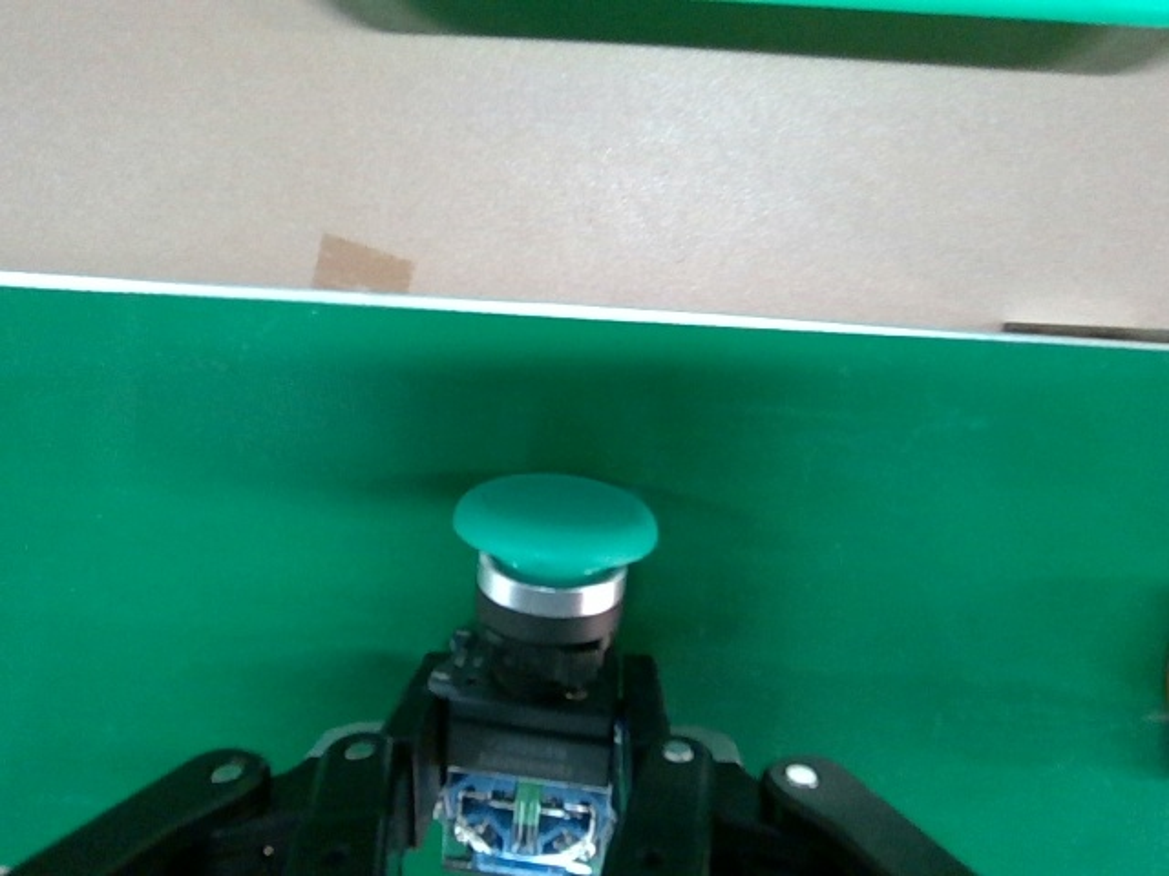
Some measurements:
What is the real-world size of the green button at its longest? In m, please.
Answer:
Roughly 0.038 meters
